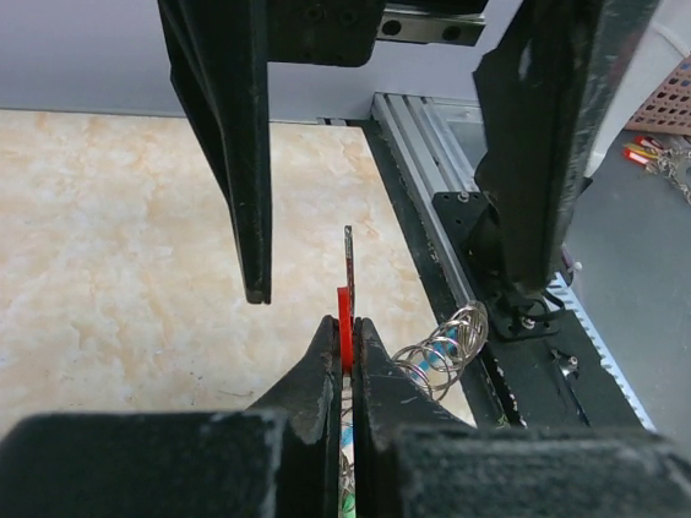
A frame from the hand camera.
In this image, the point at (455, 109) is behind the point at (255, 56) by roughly 61.6cm.
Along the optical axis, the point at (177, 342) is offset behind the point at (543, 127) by 26.6cm.
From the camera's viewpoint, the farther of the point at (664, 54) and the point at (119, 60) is the point at (119, 60).
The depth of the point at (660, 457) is 3.3cm.
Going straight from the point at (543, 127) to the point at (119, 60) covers 58.8cm.
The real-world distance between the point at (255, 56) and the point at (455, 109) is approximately 66.7cm.
